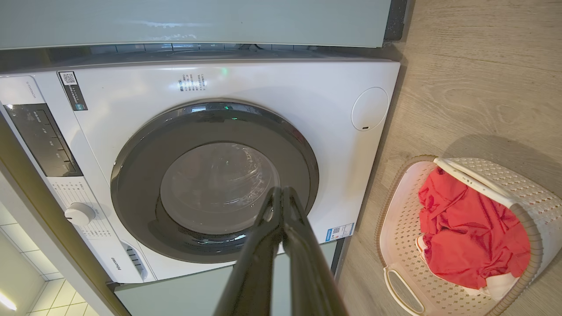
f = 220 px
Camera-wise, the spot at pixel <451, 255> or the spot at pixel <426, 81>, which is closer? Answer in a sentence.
I'd say the spot at pixel <451, 255>.

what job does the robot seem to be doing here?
doing the laundry

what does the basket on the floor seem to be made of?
perforated plastic

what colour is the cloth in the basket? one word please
red

